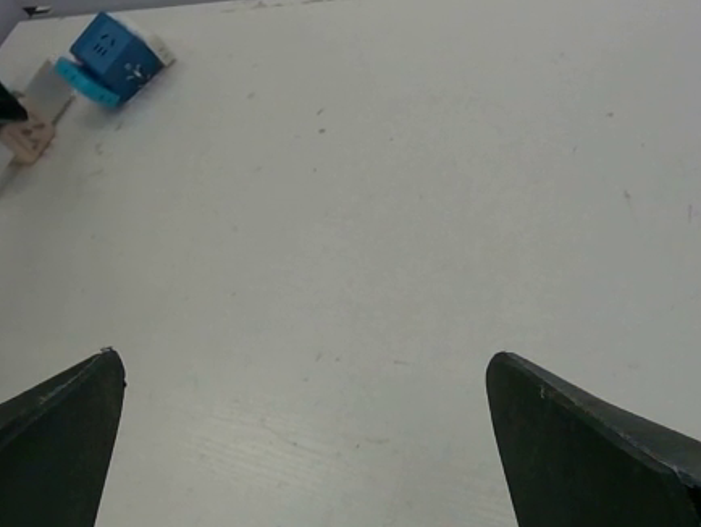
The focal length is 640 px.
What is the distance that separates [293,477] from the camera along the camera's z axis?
1.409 ft

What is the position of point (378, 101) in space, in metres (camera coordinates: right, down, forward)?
(0.026, -0.151, 0.603)

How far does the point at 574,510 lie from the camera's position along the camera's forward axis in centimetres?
10.3

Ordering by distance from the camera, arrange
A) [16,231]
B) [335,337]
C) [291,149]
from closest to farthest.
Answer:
[335,337] → [291,149] → [16,231]

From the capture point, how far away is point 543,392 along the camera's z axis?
4.62 inches

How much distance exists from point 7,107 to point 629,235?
0.606m

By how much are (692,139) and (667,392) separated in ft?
0.658

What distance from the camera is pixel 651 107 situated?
1.676 ft

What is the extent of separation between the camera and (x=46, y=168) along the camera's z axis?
0.700 meters

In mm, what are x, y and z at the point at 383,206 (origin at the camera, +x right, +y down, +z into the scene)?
(27, -47, 533)

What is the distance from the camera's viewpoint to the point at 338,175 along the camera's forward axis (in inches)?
22.30

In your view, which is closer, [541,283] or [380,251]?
[541,283]

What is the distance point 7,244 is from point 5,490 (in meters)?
0.645

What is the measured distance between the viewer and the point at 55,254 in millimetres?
620

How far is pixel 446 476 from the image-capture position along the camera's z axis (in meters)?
0.403

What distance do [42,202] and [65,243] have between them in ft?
0.257

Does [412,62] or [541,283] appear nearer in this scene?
[541,283]
